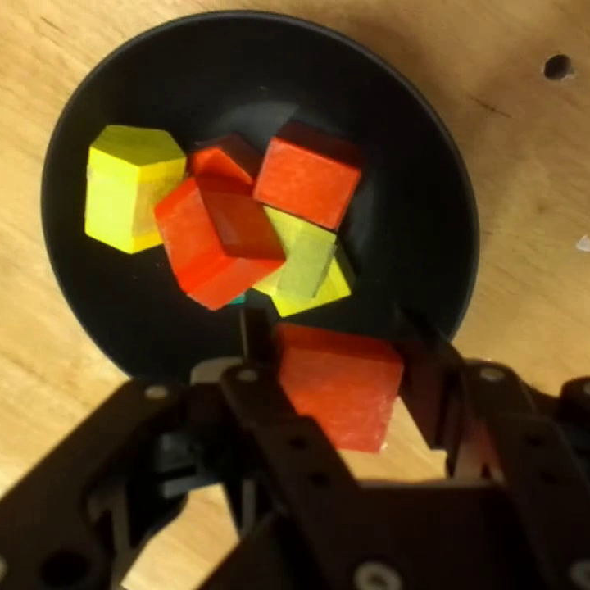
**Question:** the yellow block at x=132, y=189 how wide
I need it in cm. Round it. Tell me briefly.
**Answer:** Just about 3 cm.

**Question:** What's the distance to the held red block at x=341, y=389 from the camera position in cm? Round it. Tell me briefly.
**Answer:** It's about 16 cm away.

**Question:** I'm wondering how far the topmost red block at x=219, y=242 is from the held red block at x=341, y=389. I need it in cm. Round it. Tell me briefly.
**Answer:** Around 8 cm, point to point.

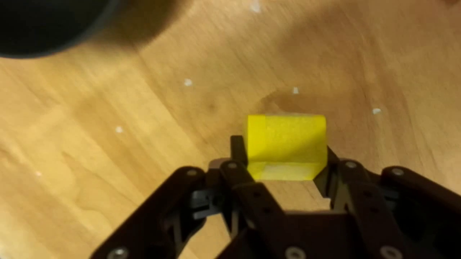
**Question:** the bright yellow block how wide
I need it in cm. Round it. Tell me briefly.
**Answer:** Just about 4 cm.

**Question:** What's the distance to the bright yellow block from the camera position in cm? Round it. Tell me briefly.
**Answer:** It's about 14 cm away.

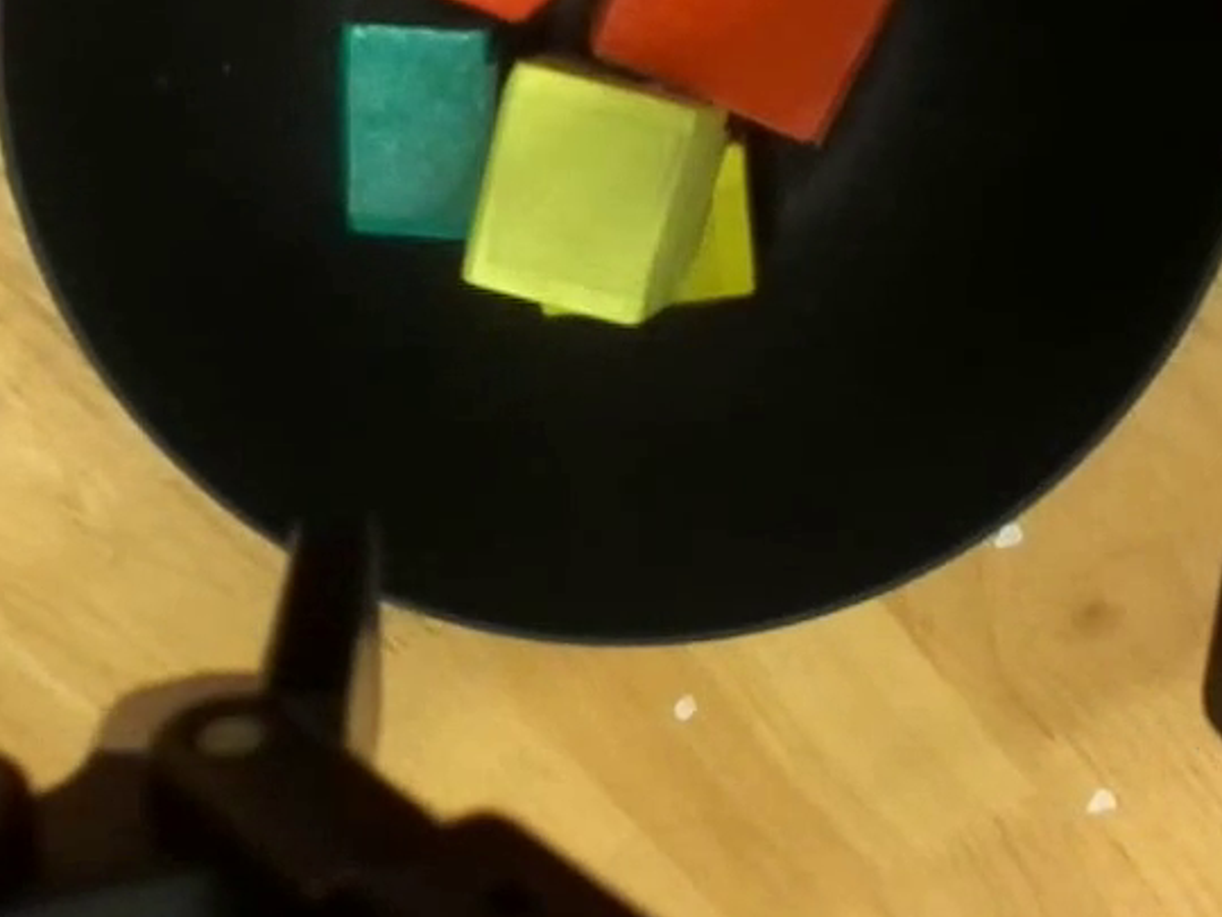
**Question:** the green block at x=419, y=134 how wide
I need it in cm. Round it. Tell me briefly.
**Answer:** Just about 2 cm.

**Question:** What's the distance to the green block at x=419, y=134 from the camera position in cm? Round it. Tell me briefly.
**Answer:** It's about 26 cm away.

